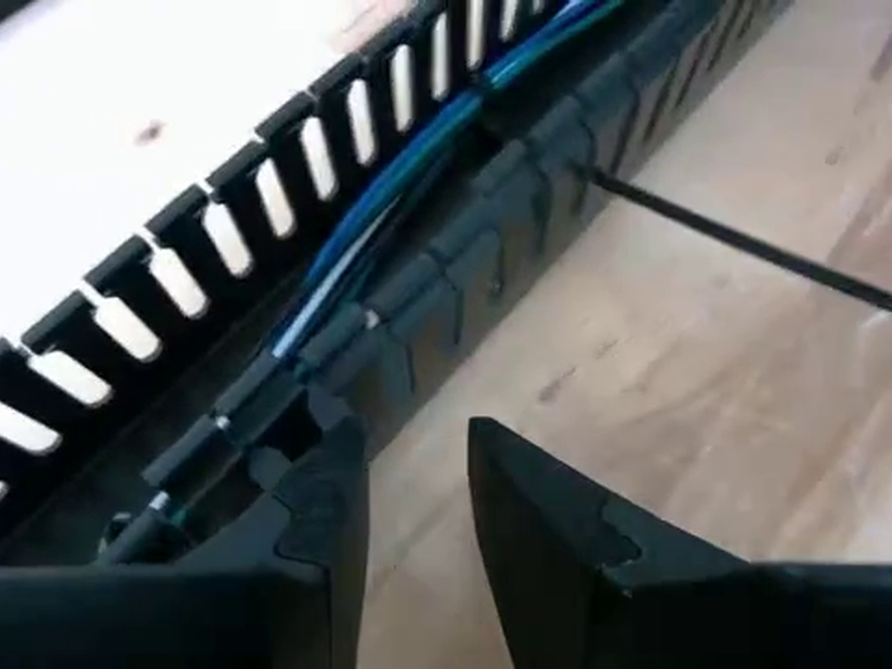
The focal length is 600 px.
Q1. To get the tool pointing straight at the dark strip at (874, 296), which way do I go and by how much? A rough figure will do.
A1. Needs 11 cm right and 2 cm up to point at the dark strip at (874, 296).

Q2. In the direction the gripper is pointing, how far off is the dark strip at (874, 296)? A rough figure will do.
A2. Around 4 cm to go.

